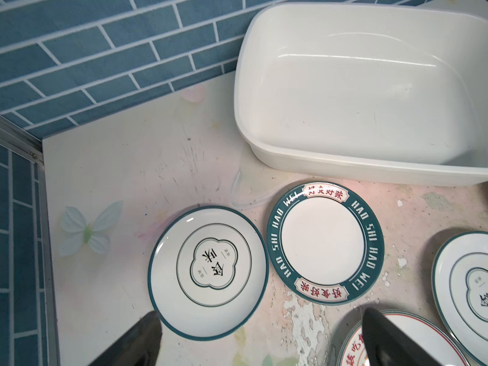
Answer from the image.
If the frame stays fixed, which way must the picture move to put the cream plastic bin near <379, 93> in the centre, left or right?
Answer:
Left.
Would taping a card over the left half of the image leave the green-rimmed plate near <324, 233> mostly uncovered?
Answer:
Yes.
To make the centring error on the cream plastic bin near <379, 93> worse, should the camera be rotated left or right?
Answer:
Left.
